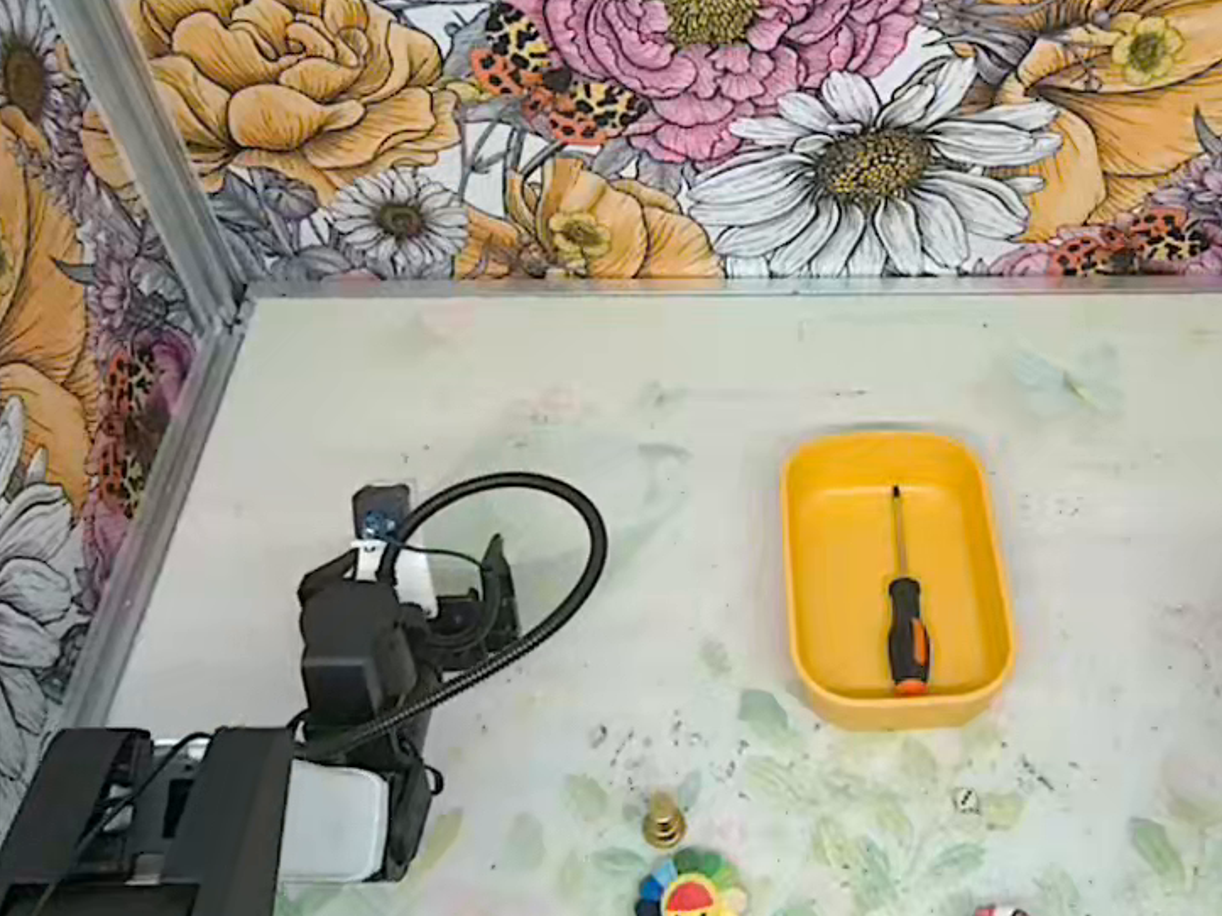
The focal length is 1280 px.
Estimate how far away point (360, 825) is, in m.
0.671
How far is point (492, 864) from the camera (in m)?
0.882
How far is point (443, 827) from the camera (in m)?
0.905
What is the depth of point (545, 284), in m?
1.284
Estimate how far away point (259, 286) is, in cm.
127.7
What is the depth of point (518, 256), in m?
1.261
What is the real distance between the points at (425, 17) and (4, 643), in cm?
57.4
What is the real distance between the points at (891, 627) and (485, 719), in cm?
31.2
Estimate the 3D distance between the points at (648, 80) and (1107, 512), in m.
0.539
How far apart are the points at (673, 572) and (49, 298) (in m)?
0.531
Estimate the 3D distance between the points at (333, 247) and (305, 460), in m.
0.246
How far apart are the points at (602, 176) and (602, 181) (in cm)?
0.7
